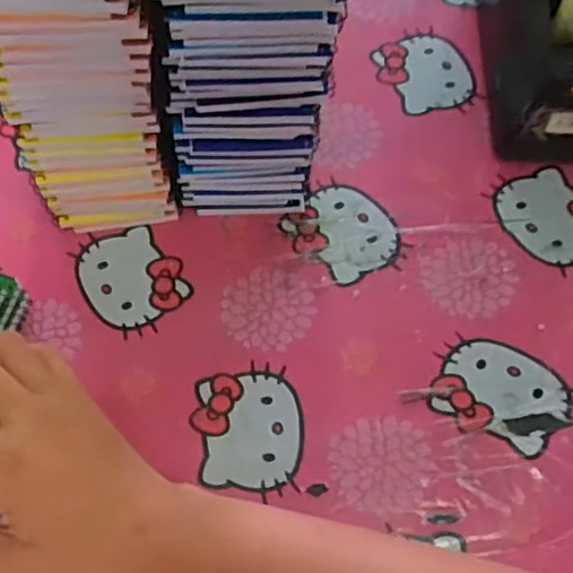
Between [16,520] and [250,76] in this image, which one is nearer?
[16,520]

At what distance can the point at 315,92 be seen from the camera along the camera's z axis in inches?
16.67

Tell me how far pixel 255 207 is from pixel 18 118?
0.191 metres

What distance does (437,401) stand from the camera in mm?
492

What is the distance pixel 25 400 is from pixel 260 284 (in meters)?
0.259

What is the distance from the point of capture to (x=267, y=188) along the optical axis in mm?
513

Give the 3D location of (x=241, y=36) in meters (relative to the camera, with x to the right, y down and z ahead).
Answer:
(-0.024, -0.134, 0.371)

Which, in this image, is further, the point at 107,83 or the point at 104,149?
the point at 104,149

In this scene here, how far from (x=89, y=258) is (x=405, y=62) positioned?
0.313m

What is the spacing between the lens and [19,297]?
45.2 cm

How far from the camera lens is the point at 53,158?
18.18 inches

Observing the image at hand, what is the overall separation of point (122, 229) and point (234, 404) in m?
0.161

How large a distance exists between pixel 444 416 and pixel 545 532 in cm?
9.1

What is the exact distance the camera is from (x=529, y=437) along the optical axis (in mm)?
483

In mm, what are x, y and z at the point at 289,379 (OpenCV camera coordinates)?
(2, 65, 492)

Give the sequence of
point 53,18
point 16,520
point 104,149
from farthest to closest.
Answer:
point 104,149, point 53,18, point 16,520

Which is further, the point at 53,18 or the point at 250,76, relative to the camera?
the point at 250,76

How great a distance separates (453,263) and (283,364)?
0.489 ft

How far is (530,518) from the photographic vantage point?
0.465 meters

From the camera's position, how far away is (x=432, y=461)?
47.4cm

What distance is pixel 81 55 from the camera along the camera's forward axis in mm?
365

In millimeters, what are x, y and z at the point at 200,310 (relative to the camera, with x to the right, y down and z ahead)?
(-63, 17, 508)

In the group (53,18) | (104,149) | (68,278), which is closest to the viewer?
(53,18)
